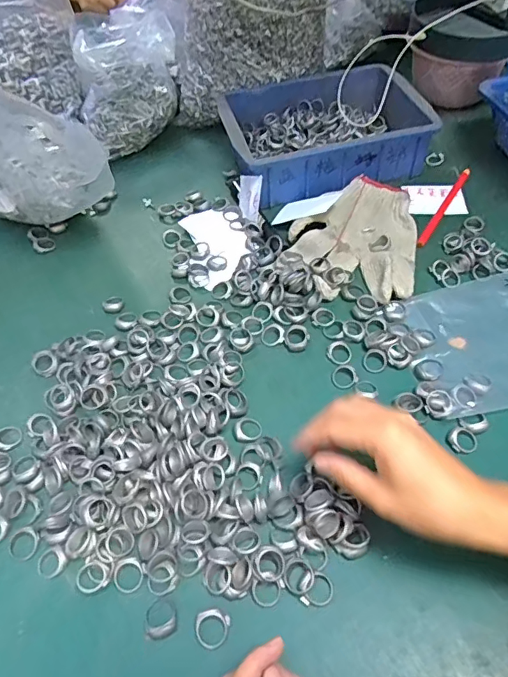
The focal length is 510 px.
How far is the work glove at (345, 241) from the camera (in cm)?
57.2
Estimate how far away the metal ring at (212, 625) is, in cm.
34.2
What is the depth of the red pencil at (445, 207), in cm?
60.5
